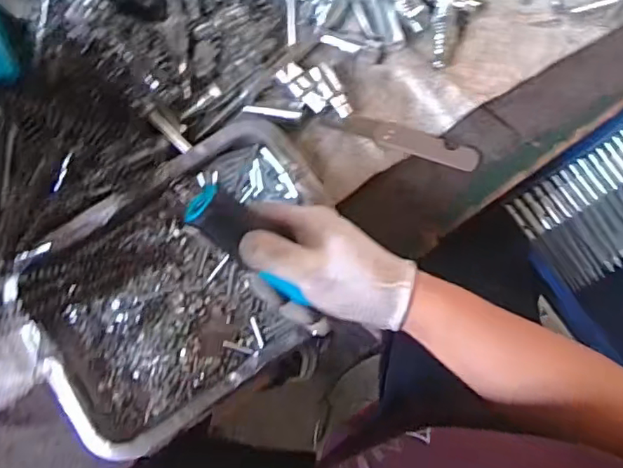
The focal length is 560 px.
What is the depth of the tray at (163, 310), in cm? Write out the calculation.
Edges: (28, 354), (317, 177)
Actual size ≈ 27.7 cm
Apparent size = sqrt((317 - 28)^2 + (354 - 177)^2) = 339 px
Distance = focal length * actual size / apparent size = 560 * 27.7 / 339 = 45.8 cm
